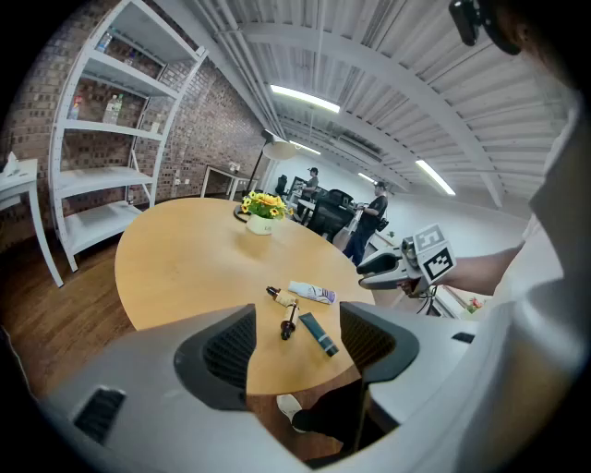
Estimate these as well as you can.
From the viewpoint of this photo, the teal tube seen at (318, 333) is 10.1 inches away.
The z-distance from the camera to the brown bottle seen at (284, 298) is 12.0 inches.
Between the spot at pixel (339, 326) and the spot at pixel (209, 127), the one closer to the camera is the spot at pixel (339, 326).
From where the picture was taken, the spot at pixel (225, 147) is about 106.2 inches away.
